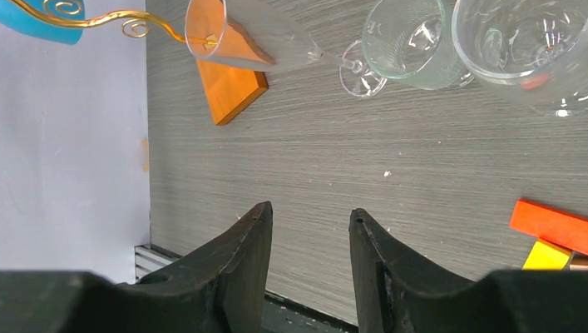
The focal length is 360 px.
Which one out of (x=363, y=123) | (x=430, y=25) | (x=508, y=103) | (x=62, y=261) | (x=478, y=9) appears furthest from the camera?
(x=62, y=261)

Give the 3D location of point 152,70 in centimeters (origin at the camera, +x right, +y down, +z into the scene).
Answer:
(-29.5, -20.1, 77.3)

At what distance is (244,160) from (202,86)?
0.563 feet

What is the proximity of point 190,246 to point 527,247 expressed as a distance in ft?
1.88

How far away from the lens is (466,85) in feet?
1.10

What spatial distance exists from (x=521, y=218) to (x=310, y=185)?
9.92 inches

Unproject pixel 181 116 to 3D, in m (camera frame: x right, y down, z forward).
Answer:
(-0.211, -0.094, 0.697)

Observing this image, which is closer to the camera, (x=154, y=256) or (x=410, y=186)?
(x=410, y=186)

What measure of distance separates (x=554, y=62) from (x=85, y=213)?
0.87m

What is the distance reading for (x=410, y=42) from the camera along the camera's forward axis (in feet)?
0.98

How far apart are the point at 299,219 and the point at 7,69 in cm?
62.1

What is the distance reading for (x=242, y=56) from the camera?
10.85 inches

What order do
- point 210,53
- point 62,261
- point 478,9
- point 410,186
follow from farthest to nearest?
1. point 62,261
2. point 410,186
3. point 210,53
4. point 478,9

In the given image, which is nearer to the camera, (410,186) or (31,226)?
(410,186)

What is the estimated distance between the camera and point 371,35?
0.28 meters

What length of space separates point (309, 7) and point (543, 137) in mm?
316

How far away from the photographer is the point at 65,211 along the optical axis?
765 mm

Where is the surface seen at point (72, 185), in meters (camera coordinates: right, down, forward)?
(-0.460, 0.039, 0.774)

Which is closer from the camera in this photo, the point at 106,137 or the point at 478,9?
the point at 478,9

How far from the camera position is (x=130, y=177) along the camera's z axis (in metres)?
0.86

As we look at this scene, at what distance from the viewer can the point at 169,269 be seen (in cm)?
8.3

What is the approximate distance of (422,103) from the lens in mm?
365

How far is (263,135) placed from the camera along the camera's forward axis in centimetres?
53.9
